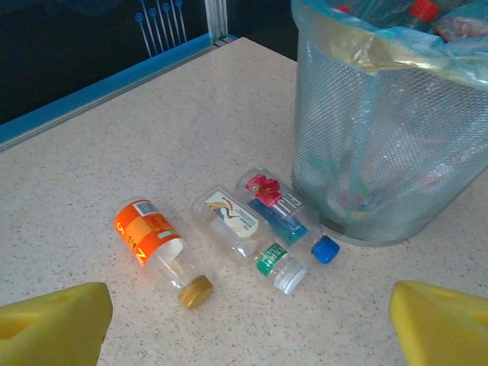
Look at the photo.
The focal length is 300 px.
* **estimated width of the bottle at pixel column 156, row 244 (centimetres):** 5.3
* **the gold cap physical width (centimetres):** 3.8
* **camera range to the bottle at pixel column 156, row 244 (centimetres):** 35.1
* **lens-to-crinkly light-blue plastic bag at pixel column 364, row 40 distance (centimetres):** 19.6
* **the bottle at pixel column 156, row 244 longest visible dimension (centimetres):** 15.7
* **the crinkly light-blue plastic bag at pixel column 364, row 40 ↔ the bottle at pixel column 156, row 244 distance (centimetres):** 29.2
